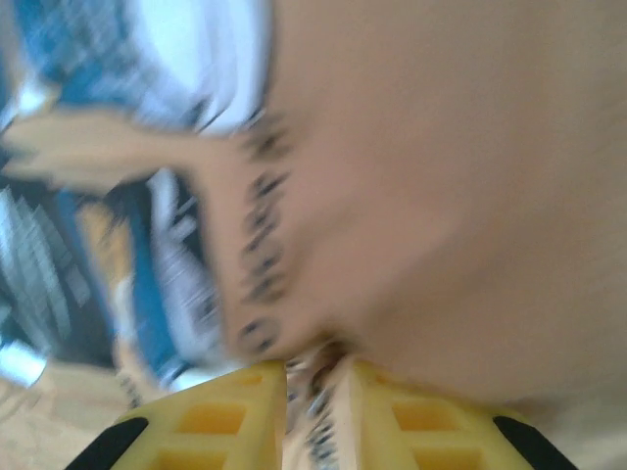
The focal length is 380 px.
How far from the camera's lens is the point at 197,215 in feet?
0.32

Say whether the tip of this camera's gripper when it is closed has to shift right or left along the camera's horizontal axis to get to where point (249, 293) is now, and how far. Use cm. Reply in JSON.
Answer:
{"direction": "left", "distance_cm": 1.8}

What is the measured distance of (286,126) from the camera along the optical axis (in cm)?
8.0

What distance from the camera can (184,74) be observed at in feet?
0.28

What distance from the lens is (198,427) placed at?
7.1 centimetres

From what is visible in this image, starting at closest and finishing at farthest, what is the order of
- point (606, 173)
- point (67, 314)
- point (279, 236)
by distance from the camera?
1. point (606, 173)
2. point (279, 236)
3. point (67, 314)

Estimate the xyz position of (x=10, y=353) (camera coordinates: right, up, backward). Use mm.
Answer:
(-123, -49, -152)

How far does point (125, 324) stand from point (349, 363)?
71mm

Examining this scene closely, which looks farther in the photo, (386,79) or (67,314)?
(67,314)

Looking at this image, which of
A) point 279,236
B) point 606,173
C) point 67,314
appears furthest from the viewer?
point 67,314

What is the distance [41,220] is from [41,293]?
28 mm

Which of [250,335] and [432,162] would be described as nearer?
[432,162]

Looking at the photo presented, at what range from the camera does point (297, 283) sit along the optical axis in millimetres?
93

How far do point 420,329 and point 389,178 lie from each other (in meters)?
0.04

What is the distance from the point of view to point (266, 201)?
3.47 inches

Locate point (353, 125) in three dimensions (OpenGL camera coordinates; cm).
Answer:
(0.7, 2.1, -7.5)

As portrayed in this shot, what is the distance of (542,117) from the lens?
6.3cm

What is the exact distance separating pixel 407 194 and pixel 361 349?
1.57 inches

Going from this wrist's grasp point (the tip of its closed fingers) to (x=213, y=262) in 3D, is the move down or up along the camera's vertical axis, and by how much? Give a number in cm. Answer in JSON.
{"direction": "up", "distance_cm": 2.7}

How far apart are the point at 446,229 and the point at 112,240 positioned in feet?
0.30

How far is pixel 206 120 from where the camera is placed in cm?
8.6

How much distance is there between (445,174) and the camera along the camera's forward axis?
2.86 inches

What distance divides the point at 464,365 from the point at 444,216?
0.04m

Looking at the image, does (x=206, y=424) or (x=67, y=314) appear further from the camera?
(x=67, y=314)

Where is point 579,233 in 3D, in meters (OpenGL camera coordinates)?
(0.047, 0.000, -0.068)

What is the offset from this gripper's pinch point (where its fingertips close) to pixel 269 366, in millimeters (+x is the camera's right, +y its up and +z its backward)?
(-11, 6, 10)

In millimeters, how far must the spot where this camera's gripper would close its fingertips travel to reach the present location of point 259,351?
19
